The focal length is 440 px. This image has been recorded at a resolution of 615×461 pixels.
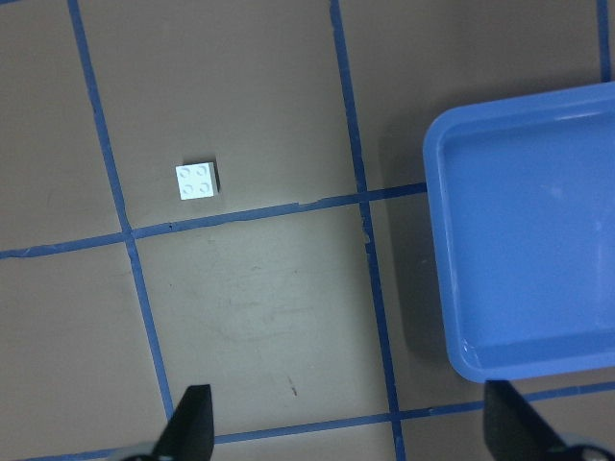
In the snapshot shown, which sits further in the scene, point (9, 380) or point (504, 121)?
point (9, 380)

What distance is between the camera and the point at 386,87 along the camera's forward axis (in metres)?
0.419

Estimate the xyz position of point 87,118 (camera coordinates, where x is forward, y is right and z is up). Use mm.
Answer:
(430, -217, 108)

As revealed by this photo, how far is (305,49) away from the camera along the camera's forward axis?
0.414m

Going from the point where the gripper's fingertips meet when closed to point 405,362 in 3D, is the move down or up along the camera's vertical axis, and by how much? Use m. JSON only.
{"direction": "down", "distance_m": 0.082}

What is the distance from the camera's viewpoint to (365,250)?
44.8 centimetres

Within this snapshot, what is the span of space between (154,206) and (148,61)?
0.138 m

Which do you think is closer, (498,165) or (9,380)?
(498,165)

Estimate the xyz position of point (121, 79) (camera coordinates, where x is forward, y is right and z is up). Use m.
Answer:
(0.423, -0.181, 0.144)

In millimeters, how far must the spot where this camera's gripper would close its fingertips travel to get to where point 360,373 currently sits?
328

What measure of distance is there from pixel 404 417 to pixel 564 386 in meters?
0.172

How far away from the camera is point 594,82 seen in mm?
413

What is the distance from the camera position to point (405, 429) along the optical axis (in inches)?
19.00

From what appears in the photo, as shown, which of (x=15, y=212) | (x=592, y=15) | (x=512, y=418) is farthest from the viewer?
(x=15, y=212)

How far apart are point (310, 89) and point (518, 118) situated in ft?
0.632

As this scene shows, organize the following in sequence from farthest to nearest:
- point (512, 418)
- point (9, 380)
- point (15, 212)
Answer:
point (9, 380), point (15, 212), point (512, 418)

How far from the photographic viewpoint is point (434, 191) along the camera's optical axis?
1.352ft

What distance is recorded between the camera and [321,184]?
43.7 cm

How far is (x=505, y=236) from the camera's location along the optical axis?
440 millimetres

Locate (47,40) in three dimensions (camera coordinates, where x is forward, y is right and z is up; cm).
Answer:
(41.8, -25.0, 17.9)

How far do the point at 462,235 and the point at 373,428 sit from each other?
0.230 metres

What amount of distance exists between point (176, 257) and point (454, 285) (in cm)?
27.8

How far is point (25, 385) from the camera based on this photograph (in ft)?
1.590

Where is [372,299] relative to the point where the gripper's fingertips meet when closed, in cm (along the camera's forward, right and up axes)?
(29.6, 5.0, -1.3)

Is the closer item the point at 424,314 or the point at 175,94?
the point at 175,94

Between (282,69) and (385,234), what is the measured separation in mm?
188

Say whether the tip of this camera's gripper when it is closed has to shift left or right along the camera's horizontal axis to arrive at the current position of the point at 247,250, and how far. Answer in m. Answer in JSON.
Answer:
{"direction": "left", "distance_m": 0.077}
